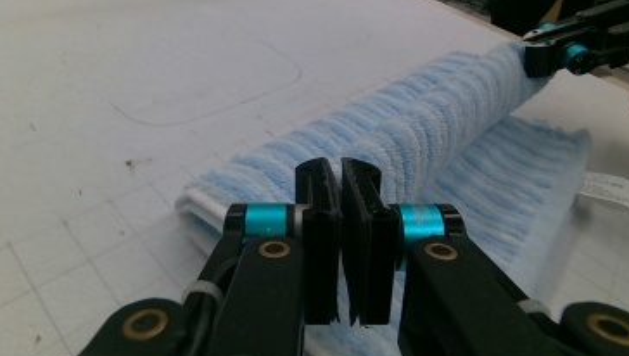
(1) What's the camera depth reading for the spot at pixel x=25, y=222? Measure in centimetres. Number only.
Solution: 14.7
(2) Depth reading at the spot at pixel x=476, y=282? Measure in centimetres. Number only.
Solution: 6.3
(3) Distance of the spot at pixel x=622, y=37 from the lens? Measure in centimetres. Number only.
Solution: 23.2
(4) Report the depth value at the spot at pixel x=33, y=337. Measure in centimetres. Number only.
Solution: 11.9
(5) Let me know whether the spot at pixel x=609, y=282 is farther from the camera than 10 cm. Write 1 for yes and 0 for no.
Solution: 1
